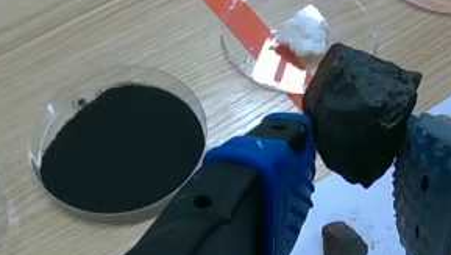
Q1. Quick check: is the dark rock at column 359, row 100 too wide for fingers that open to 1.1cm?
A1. Yes

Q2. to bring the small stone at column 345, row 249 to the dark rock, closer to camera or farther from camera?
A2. Closer

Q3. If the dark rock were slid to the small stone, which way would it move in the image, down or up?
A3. Down

